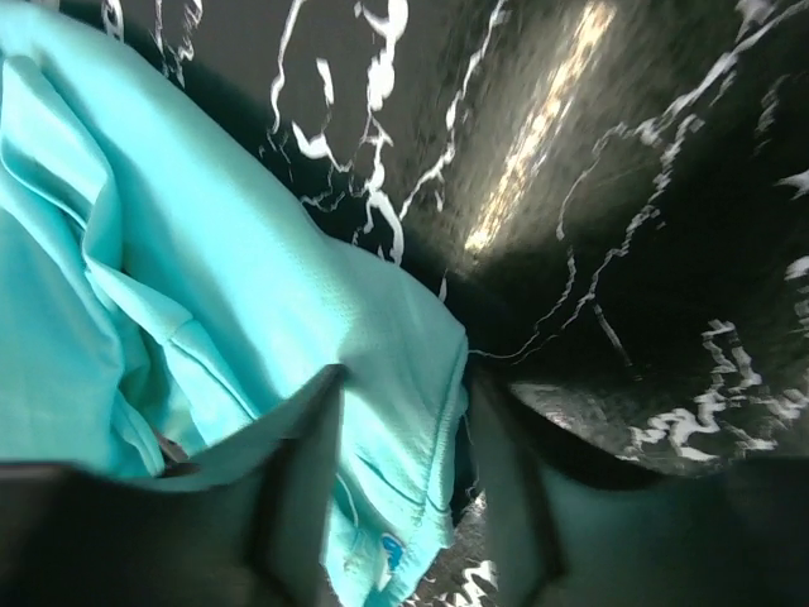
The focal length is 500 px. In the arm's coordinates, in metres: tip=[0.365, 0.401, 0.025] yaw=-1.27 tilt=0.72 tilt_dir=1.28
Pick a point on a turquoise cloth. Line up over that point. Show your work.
Turquoise cloth: at (178, 296)
Going straight down, the gripper lands at: (403, 373)
Error right in the picture ~ -0.110 m
Error up in the picture ~ -0.003 m
Picture right, in the arm's axes = (cos(yaw), sin(yaw)) = (cos(-1.27), sin(-1.27)) = (0.296, -0.955)
Picture up, in the arm's axes = (-sin(yaw), cos(yaw)) = (0.955, 0.296)
Move = error right * picture right + error up * picture up = -0.110 * (0.296, -0.955) + (-0.003) * (0.955, 0.296) = (-0.035, 0.104) m
Target = tip + move = (0.365, 0.401) + (-0.035, 0.104) = (0.330, 0.505) m
Distance to move = sqrt((-0.035)**2 + 0.104**2) = 0.110 m
Lined up before moving (within 0.02 m)? 0.110 >= 0.02, so no
